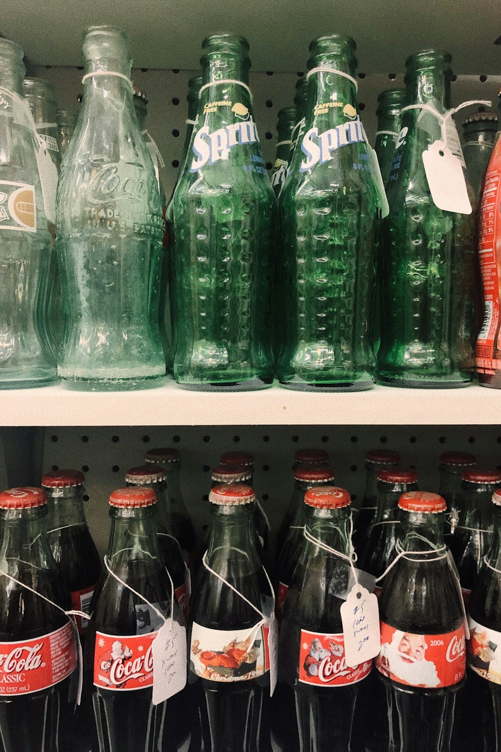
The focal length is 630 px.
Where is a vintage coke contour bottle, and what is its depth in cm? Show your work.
Pixel: (108, 231)
Opposite edges: (105, 26), (111, 387)
Span in pixels = √((111 − 105)² + (387 − 26)²) = 361 px
Real span ≈ 20.3 cm
Depth = focal length × real span / span in pixels = 630 × 20.3 / 361 = 35.4 cm
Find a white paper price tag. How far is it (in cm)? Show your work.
Pixel: (169, 661)
Opposite edges: (163, 702), (174, 619)
Span in pixels = √((174 − 163)² + (702 − 619)²) = 84 px
Real span ≈ 4.6 cm
Depth = focal length × real span / span in pixels = 630 × 4.6 / 84 = 34.5 cm
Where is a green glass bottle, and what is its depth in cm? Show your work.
Pixel: (328, 233)
Opposite edges: (325, 390), (334, 34)
Span in pixels = √((334 − 325)² + (390 − 34)²) = 356 px
Real span ≈ 19.8 cm
Depth = focal length × real span / span in pixels = 630 × 19.8 / 356 = 35.0 cm
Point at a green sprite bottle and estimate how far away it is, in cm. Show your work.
Pixel: (225, 233)
Opposite edges: (225, 34), (225, 390)
Span in pixels = 390 − 34 = 356 px
Real span ≈ 19.9 cm
Depth = focal length × real span / span in pixels = 630 × 19.9 / 356 = 35.2 cm
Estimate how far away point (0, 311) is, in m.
0.36
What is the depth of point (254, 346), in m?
0.36
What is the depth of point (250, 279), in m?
0.36
